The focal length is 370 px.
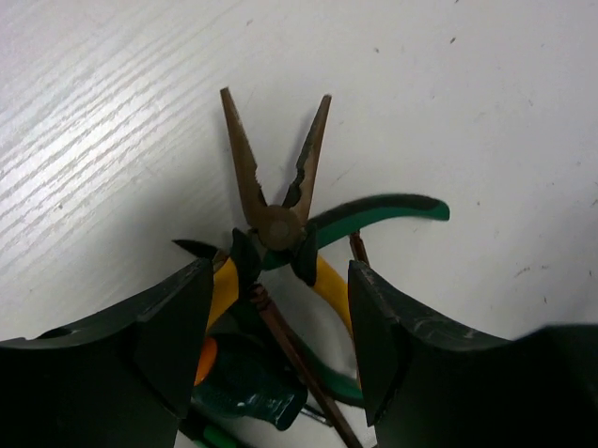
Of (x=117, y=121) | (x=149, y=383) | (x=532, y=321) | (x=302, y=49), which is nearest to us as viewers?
(x=149, y=383)

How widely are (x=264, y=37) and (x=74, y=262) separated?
13.1 centimetres

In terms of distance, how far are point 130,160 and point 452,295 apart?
0.201 m

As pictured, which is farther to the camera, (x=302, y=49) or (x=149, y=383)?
(x=302, y=49)

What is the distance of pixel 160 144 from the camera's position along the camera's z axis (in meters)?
0.160

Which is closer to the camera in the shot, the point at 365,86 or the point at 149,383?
the point at 149,383

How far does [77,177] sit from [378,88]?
0.496 feet

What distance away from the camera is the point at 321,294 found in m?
0.171

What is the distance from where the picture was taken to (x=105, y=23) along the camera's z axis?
0.146m

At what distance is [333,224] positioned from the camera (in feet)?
0.593

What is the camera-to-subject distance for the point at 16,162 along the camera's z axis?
0.141 meters

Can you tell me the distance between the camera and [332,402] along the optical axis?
0.200 m

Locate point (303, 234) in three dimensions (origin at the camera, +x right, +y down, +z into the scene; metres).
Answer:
(0.002, 0.004, 0.160)

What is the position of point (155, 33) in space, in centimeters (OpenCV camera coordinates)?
(-6.0, -8.0, 15.3)

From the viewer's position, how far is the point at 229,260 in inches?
6.11

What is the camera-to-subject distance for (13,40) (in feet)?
0.445

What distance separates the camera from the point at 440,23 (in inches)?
8.13

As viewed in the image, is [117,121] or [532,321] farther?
[532,321]

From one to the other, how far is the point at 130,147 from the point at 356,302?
0.113 metres

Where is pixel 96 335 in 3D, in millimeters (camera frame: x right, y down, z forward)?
(-40, 22, 72)

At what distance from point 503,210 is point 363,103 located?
0.406ft

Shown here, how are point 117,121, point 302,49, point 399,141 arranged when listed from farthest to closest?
point 399,141 → point 302,49 → point 117,121
